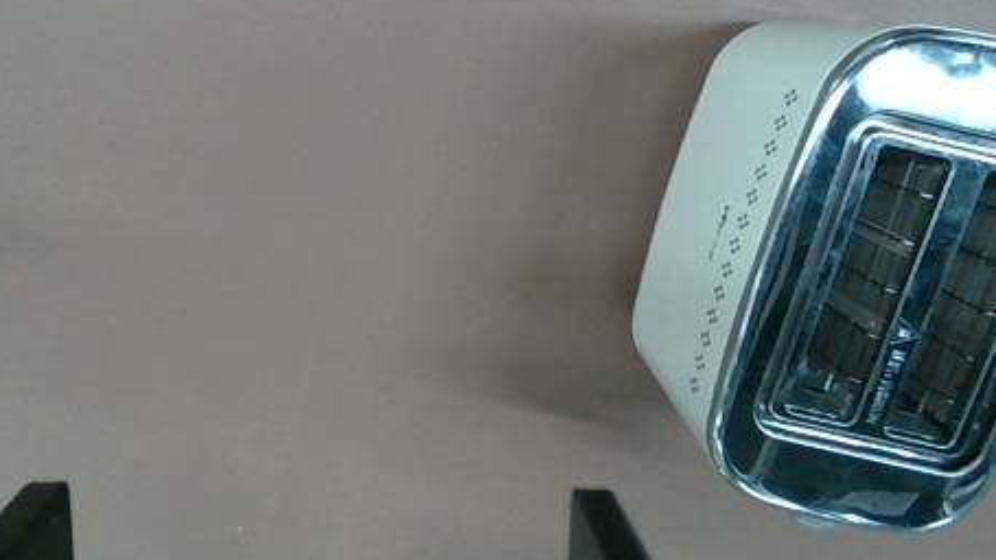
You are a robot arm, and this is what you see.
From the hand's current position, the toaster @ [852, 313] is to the right.
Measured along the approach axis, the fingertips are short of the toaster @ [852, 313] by 0.257m.
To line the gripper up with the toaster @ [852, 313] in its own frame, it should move 0.250m to the right and 0.029m down.
